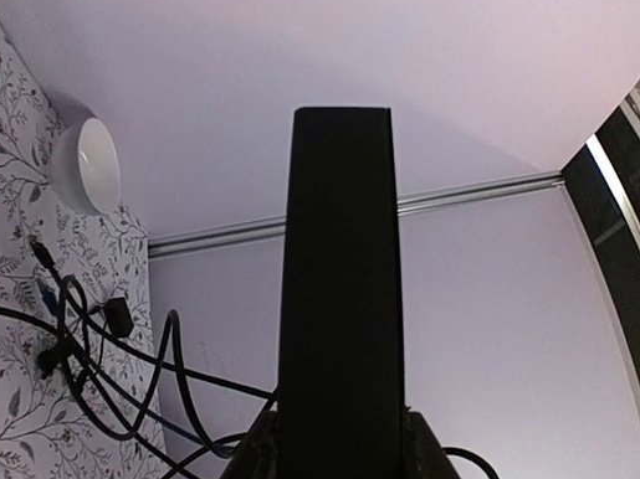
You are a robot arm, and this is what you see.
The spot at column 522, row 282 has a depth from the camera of 83 cm.
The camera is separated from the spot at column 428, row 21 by 45 cm.
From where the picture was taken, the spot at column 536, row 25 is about 47 cm away.
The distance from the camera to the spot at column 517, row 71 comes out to 55 cm.
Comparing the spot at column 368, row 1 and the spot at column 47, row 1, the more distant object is the spot at column 368, row 1.
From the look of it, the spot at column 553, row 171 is 89 cm from the camera.
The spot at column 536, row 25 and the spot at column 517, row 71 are 9 cm apart.
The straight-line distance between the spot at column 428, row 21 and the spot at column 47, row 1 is 43 cm.
